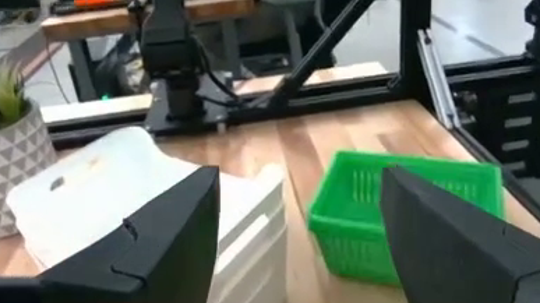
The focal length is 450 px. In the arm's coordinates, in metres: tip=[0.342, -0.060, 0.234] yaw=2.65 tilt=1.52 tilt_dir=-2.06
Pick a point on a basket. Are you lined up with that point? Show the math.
Basket: at (345, 225)
Going straight down, the gripper lands: below the picture
Offset right in the picture ~ 0.034 m
Offset up in the picture ~ 0.211 m
Picture right, in the arm's axes = (cos(yaw), sin(yaw)) = (cos(2.65), sin(2.65)) = (-0.882, 0.472)
Picture up, in the arm's axes = (-sin(yaw), cos(yaw)) = (-0.472, -0.882)
Move = offset right * picture right + offset up * picture up = 0.034 * (-0.882, 0.472) + 0.211 * (-0.472, -0.882) = (-0.130, -0.170) m
New position = tip + move = (0.342, -0.060) + (-0.130, -0.170) = (0.212, -0.230) m
Distance to move = sqrt((-0.130)**2 + (-0.170)**2) = 0.214 m
Lined up (within 0.02 m)? 0.214 >= 0.02, so no
